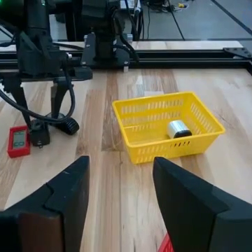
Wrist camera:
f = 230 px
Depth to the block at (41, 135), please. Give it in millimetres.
Roughly 379 mm.

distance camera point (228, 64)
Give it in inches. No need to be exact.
About 24 in.

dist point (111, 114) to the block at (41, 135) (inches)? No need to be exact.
~6 in

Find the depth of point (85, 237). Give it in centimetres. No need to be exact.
About 28 cm from the camera.

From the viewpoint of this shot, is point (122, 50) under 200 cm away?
yes

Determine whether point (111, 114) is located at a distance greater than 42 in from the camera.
no

